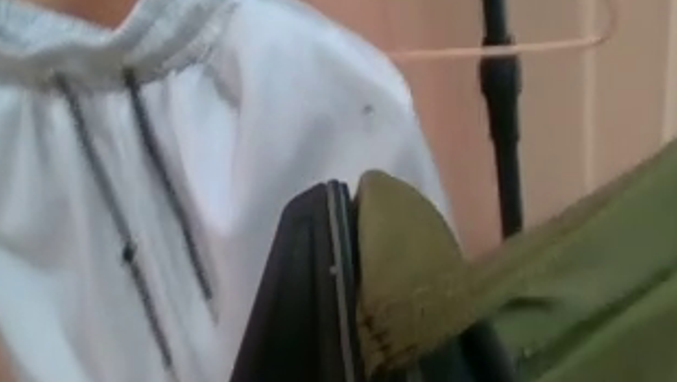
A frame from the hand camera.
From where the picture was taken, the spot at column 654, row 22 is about 108 centimetres away.
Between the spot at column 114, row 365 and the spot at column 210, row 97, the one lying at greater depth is the spot at column 114, row 365.
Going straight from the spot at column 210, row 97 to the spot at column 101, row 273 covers 16 centimetres.
